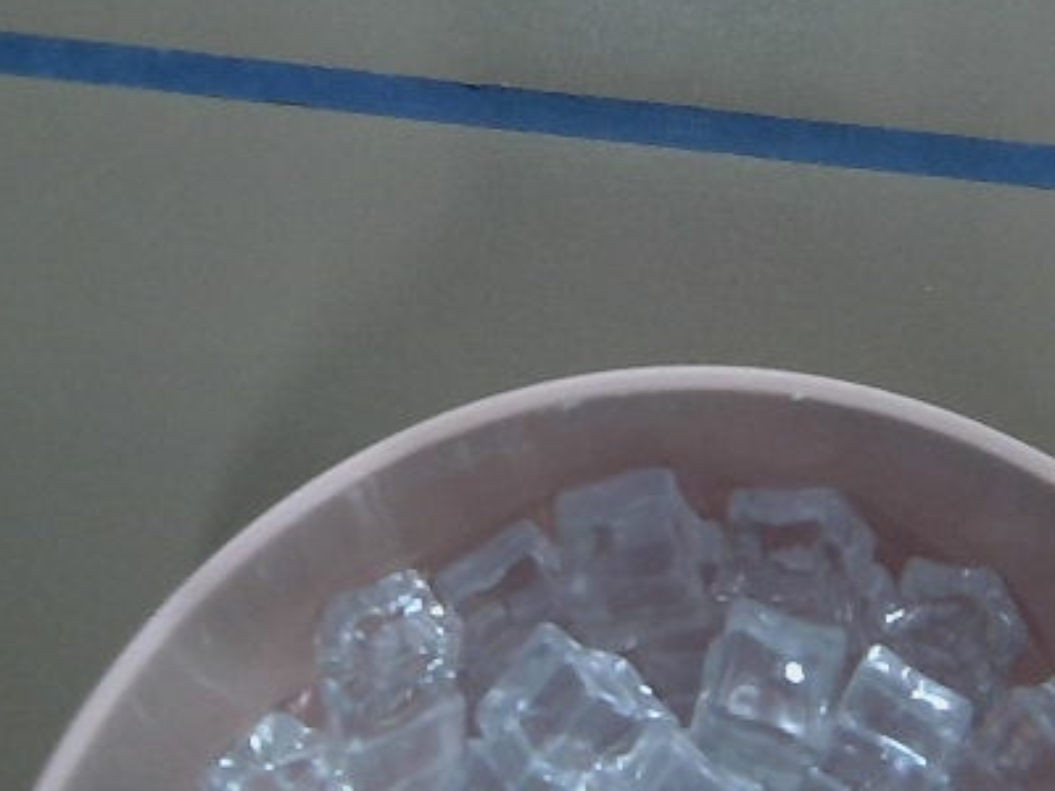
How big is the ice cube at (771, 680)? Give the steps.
True size: about 2.7 cm
Endpoints: (742, 774), (791, 618)
Apparent size = sqrt((791 - 742)^2 + (774 - 618)^2) = 164 px
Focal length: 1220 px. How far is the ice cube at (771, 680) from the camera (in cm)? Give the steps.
Distance from the camera = focal length * true size / apparent size = 1220 * 2.7 / 164 = 20.1 cm
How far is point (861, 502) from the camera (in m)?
0.216
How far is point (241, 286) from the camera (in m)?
0.273
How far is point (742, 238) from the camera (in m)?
0.274
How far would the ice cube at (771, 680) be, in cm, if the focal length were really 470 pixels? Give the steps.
Distance from the camera = focal length * true size / apparent size = 470 * 2.7 / 164 = 7.7 cm
